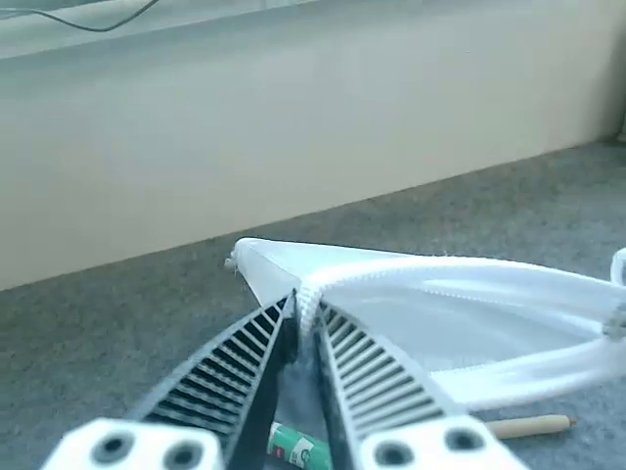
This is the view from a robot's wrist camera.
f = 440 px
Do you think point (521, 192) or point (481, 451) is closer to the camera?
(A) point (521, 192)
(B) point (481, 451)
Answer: B
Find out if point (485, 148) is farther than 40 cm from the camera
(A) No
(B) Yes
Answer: B
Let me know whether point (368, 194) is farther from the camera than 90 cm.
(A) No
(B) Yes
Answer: A
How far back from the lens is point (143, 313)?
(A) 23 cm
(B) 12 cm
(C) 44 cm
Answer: C
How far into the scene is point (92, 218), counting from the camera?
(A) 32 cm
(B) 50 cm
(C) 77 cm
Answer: B
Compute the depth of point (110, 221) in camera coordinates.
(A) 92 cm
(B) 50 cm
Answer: B
